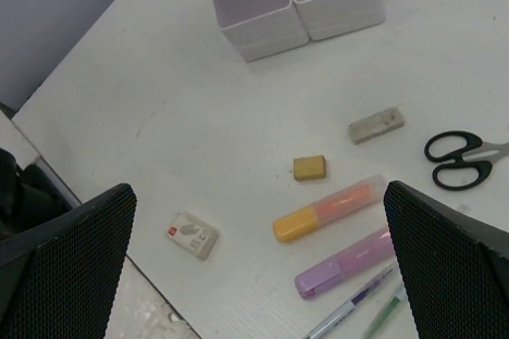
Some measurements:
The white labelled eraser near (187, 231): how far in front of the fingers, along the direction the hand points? around 5.1 in
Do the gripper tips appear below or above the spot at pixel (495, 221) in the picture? above
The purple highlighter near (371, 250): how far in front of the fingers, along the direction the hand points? around 3.2 in
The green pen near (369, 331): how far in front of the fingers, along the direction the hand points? around 0.8 in
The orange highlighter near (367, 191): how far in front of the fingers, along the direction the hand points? around 5.3 in
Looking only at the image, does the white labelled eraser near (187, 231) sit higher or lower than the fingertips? lower
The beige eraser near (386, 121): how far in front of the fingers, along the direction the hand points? around 8.0 in
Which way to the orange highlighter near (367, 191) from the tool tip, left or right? right
